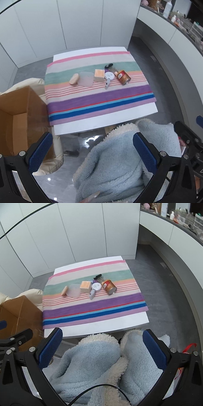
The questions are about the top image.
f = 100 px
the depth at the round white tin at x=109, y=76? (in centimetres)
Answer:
Around 51.6 cm.
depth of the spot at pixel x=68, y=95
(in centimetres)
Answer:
I'd say 46.6 cm.
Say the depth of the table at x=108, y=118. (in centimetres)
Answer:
Roughly 44.0 cm.
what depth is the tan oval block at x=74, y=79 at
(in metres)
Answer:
Approximately 0.461 m.
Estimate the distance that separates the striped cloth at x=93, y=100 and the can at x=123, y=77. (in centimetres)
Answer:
Around 19.7 cm.
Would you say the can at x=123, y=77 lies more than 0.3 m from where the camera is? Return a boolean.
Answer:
true
